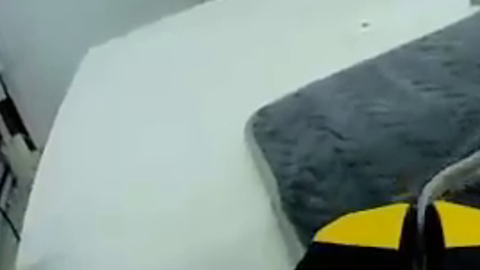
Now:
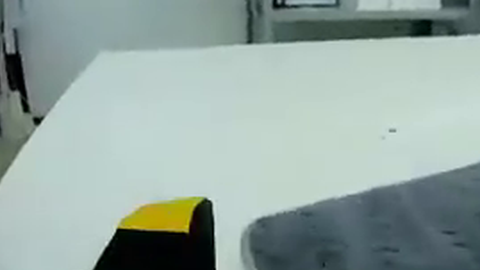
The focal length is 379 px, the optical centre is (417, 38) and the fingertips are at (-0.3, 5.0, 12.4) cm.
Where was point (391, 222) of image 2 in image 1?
[370, 84]
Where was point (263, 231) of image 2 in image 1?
[261, 118]
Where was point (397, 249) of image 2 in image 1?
[375, 102]
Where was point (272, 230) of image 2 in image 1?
[269, 115]
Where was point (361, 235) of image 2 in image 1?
[345, 98]
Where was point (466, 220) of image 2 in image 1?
[436, 70]
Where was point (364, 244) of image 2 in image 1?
[348, 103]
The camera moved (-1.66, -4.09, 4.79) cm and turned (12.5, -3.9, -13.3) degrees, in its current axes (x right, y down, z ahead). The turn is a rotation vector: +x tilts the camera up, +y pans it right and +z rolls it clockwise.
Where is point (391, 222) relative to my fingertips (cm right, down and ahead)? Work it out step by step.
In image 1: (370, 84)
Lens distortion: too large to triangulate
Depth by eye: about 27.6 cm
Right of the camera: about -2.1 cm
Down from the camera: about 14.6 cm
From the fingertips = (right, down, depth) - fingertips = (-2.1, 14.6, 27.6) - (-0.3, 5.0, 12.4) = (-1.8, 9.6, 15.2) cm
Between the fingers? no
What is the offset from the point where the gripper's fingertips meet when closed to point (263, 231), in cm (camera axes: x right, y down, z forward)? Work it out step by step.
In image 1: (261, 118)
Lens distortion: too large to triangulate
Depth by eye: about 24.0 cm
Right of the camera: about -11.6 cm
Down from the camera: about 14.4 cm
From the fingertips = (right, down, depth) - fingertips = (-11.6, 14.4, 24.0) - (-0.3, 5.0, 12.4) = (-11.3, 9.4, 11.6) cm
Between the fingers? no
